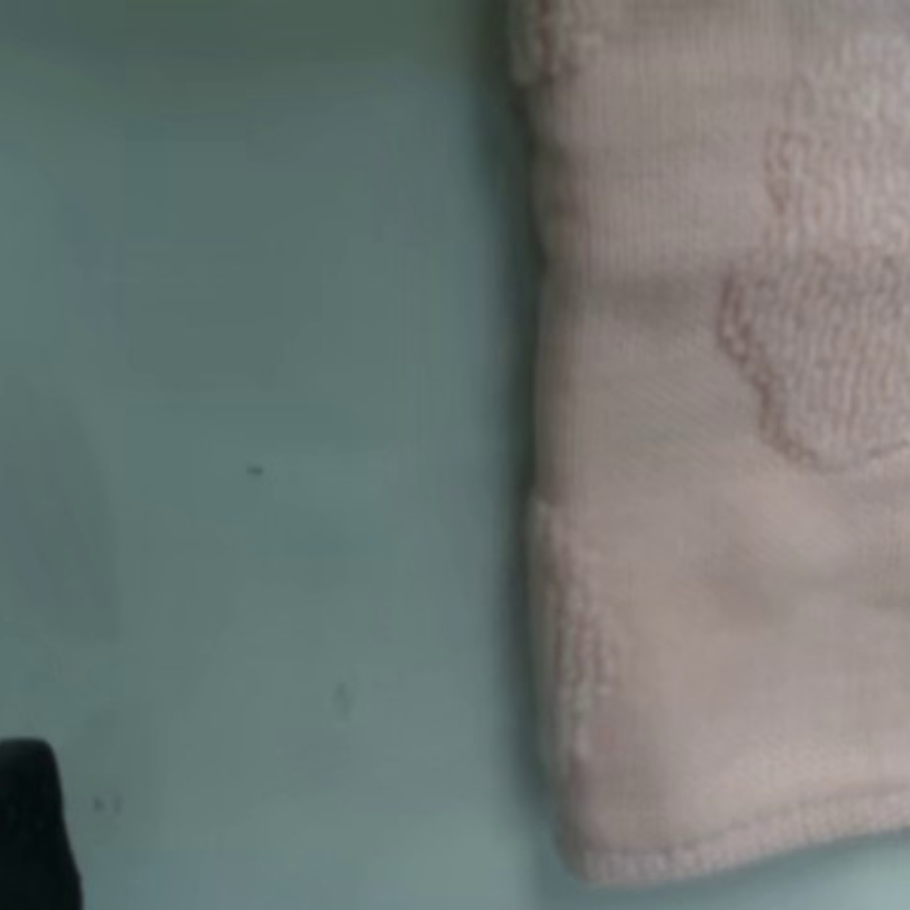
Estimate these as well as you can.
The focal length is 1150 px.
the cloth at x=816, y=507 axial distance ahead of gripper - 1.3in
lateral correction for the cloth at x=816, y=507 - Right
